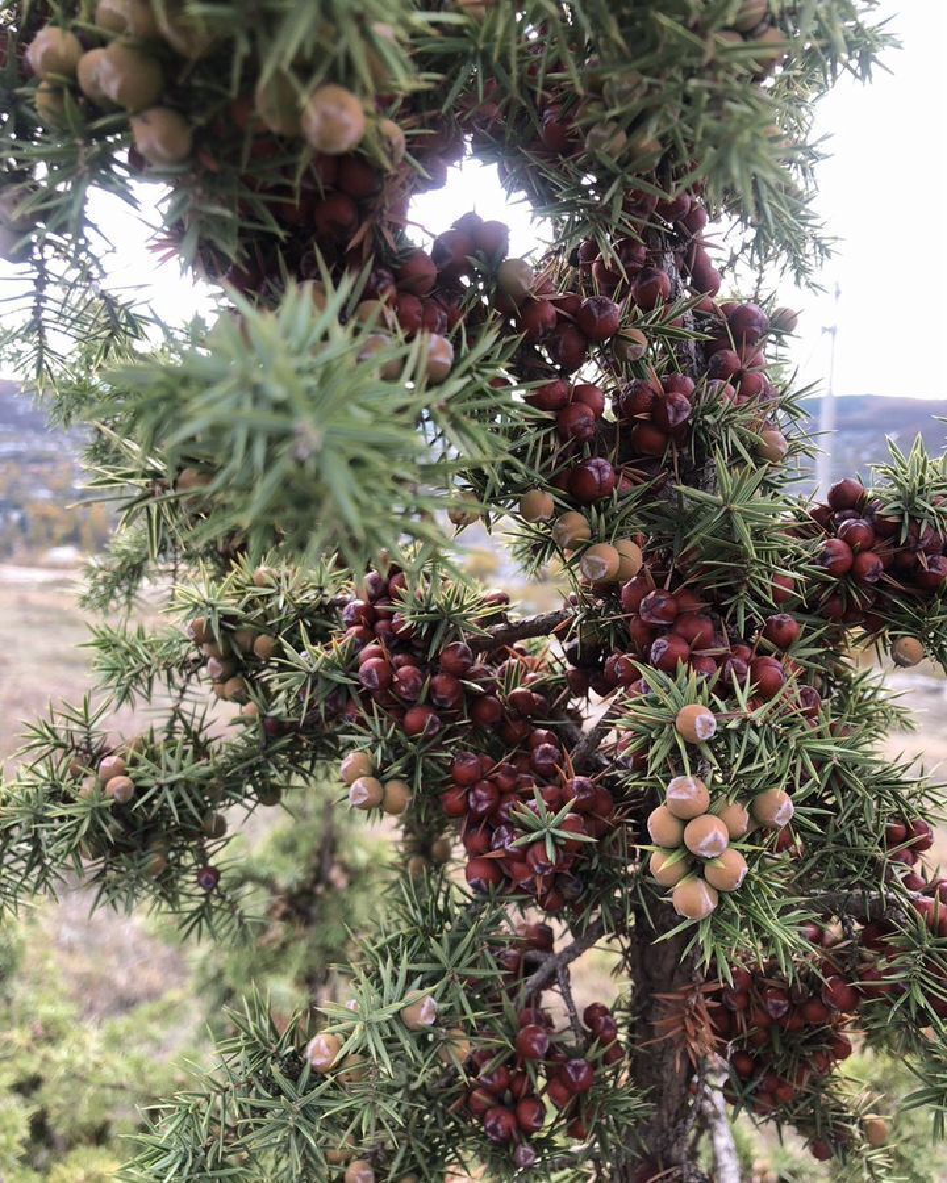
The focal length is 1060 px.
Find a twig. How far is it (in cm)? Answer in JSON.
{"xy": [856, 904], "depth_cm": 32.9}
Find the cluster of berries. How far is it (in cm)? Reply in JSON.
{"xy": [537, 1061], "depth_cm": 31.8}
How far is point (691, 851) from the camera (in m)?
0.251
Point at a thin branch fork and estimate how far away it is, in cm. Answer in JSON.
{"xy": [520, 630], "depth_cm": 33.2}
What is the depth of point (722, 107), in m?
0.221
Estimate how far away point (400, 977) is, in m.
0.306
